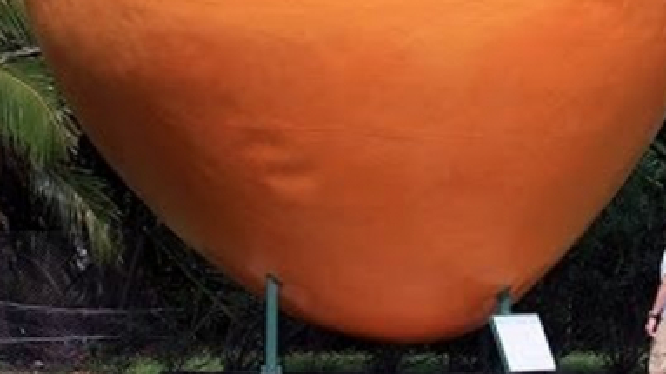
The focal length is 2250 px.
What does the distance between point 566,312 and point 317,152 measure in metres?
5.28

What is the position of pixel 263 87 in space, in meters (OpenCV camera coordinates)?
(-0.41, -0.58, 13.11)

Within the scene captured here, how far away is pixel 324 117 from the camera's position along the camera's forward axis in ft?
43.1

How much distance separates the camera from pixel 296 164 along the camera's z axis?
43.9 feet

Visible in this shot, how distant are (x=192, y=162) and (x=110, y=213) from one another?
18.2 feet

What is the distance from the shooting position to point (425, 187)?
43.8ft

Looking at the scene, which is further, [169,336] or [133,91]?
[169,336]

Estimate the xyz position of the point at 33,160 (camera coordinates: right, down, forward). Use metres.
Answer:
(-2.41, -0.21, 18.20)

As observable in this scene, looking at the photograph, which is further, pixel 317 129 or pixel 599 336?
pixel 599 336

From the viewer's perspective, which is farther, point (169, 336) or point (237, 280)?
point (169, 336)

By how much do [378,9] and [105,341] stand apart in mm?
7479

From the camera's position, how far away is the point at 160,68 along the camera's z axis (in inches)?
522

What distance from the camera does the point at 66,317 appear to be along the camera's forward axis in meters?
20.7

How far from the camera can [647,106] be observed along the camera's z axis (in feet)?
45.3

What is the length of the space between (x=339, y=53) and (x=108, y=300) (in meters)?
8.23

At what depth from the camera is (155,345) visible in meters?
18.2

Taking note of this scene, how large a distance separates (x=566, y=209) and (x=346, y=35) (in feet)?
6.88

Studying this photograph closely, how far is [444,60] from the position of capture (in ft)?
42.2

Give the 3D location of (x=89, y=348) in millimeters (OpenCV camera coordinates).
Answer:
(-2185, 1451, 20253)

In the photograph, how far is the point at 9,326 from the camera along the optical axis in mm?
20582

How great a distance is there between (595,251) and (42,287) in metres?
5.51
